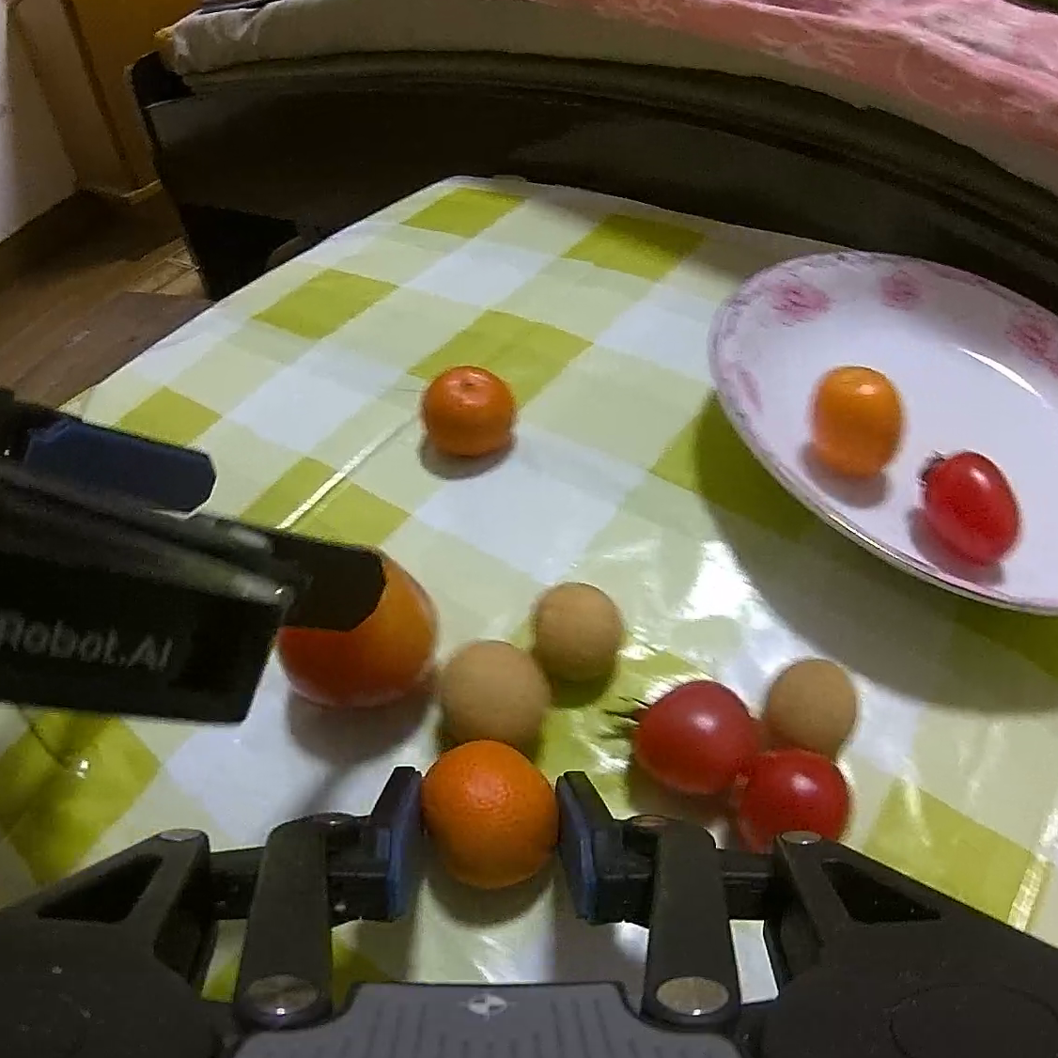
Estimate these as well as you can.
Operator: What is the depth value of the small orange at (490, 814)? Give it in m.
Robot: 0.126 m
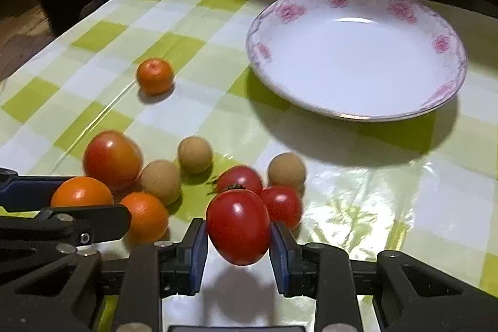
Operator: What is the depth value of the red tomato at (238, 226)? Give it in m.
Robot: 0.129 m
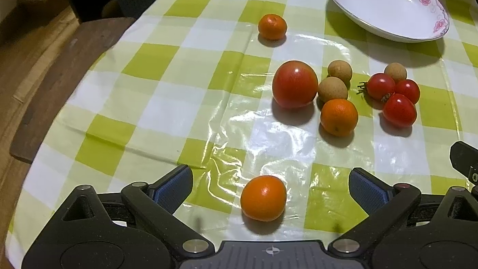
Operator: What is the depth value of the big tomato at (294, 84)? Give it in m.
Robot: 0.212 m
